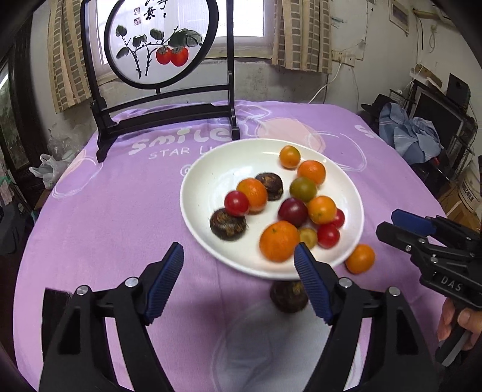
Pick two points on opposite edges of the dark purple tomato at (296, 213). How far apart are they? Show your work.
Actual span ≈ 3.6 cm
Edge pixels: (280, 205), (307, 218)
Apparent span = √((307 − 280)² + (218 − 205)²) = 30 px
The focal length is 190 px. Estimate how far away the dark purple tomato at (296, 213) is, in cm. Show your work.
Distance from the camera = focal length × actual span / apparent span = 190 × 3.6 / 30 = 22.8 cm
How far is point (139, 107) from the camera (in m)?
0.885
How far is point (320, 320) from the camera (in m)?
0.153
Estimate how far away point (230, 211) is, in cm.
20.4
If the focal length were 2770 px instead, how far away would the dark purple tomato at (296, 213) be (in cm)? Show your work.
Distance from the camera = focal length × actual span / apparent span = 2770 × 3.6 / 30 = 332.4 cm
